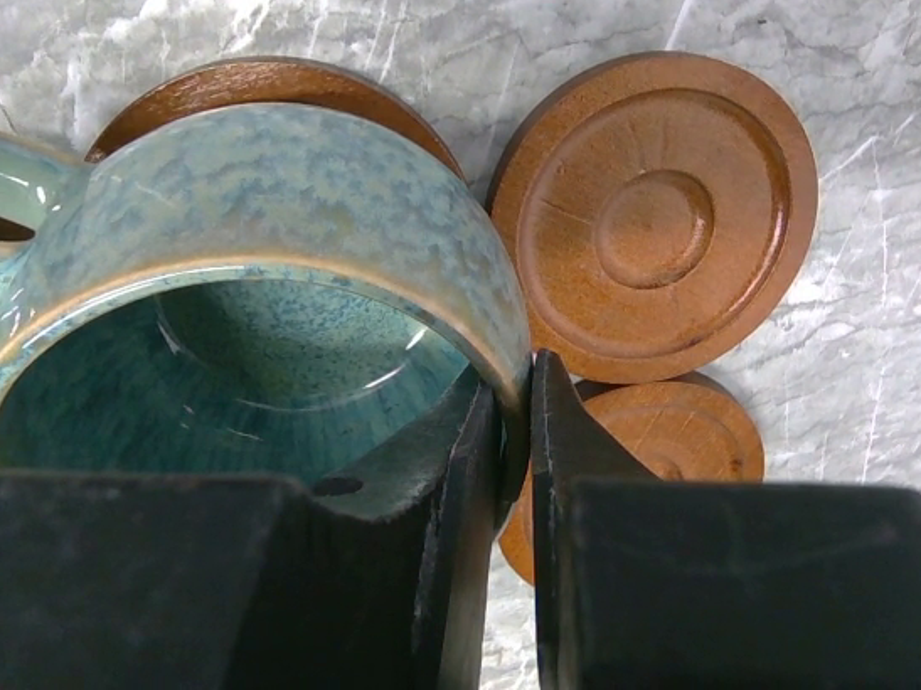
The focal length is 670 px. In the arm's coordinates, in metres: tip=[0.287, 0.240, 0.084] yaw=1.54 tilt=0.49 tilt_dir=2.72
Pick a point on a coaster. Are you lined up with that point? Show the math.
Coaster: at (654, 201)
Spot straight below the gripper: (517, 364)
Gap right in the picture: about 0.054 m
Gap up in the picture: about 0.016 m
Picture right, in the arm's axes = (cos(yaw), sin(yaw)) = (cos(1.54), sin(1.54)) = (0.031, 1.000)
Picture up, in the arm's axes = (-sin(yaw), cos(yaw)) = (-1.000, 0.031)
Move = gap right * picture right + gap up * picture up = 0.054 * (0.031, 1.000) + 0.016 * (-1.000, 0.031) = (-0.014, 0.054) m
New position = tip + move = (0.287, 0.240) + (-0.014, 0.054) = (0.273, 0.294) m
Length of the move = sqrt((-0.014)^2 + 0.054^2) = 0.056 m
Lined up (within 0.02 m)? 0.056 >= 0.02, so no
